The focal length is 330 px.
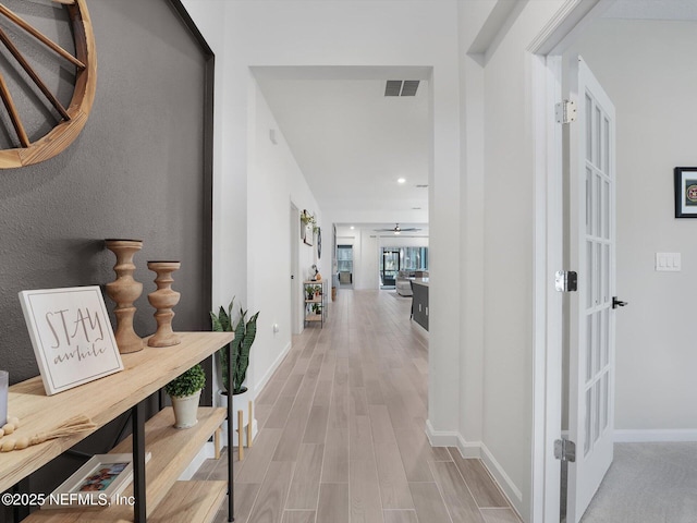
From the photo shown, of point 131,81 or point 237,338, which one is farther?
point 237,338

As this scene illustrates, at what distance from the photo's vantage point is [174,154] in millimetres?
1595

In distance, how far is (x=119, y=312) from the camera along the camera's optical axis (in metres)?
1.00

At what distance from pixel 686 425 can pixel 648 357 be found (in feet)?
1.63

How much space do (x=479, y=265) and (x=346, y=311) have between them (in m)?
6.00

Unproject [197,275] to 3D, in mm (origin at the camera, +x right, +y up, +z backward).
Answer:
(-849, -77, -1844)

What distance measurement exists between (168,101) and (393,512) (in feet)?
7.04

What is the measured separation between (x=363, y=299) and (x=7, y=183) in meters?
9.71

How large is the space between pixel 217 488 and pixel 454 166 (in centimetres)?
200

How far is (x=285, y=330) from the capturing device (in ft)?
13.4

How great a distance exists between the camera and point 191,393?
1253 millimetres

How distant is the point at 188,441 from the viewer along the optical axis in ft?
3.75

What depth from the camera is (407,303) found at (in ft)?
30.7

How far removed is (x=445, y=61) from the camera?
204 centimetres

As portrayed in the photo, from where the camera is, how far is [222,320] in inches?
74.7

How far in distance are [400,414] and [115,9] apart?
2693mm

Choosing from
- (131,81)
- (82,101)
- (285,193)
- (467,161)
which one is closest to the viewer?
(82,101)

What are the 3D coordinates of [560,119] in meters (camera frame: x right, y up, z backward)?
(0.88, 0.59, -1.36)

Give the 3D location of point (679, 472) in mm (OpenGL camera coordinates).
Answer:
(1811, -1155, -1794)

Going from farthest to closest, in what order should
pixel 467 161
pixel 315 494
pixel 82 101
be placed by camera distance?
pixel 467 161, pixel 315 494, pixel 82 101

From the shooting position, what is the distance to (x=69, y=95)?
98cm

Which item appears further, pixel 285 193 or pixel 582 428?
pixel 285 193

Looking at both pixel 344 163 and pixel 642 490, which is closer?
pixel 642 490
